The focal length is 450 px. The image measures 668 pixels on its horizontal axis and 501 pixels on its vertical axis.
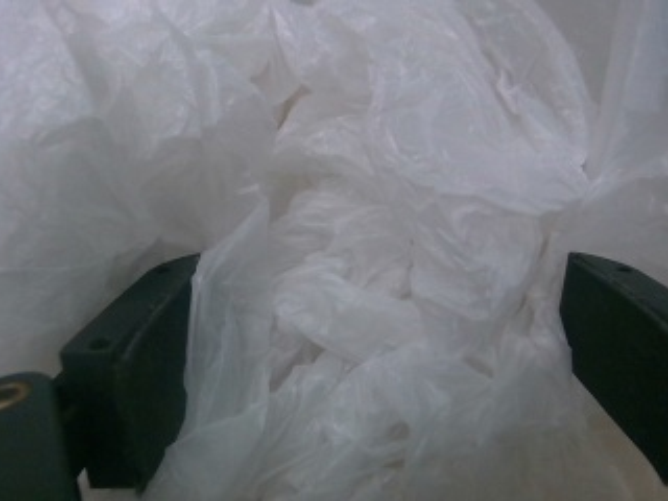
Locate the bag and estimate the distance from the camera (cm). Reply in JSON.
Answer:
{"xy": [391, 259], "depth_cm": 11.7}

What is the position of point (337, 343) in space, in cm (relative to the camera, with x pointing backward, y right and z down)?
(-10.4, 0.1, 2.1)

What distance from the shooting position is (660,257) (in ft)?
0.384

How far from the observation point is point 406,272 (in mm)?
116

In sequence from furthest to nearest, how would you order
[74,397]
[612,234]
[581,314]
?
[612,234] → [581,314] → [74,397]

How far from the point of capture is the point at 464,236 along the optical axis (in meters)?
0.112

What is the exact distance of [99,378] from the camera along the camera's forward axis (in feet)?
0.225

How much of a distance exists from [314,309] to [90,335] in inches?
1.90

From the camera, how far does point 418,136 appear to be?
12.3 centimetres

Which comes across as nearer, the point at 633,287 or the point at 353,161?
the point at 633,287

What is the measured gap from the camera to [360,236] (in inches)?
4.69

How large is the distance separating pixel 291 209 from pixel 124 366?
2.50 inches

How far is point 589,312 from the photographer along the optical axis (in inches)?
3.59

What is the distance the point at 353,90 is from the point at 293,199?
0.037m

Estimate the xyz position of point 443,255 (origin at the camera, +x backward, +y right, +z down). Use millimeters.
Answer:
(-113, 27, 1)

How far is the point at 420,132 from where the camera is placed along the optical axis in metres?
0.124

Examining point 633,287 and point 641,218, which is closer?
point 633,287

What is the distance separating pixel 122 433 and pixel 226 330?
1.31 inches
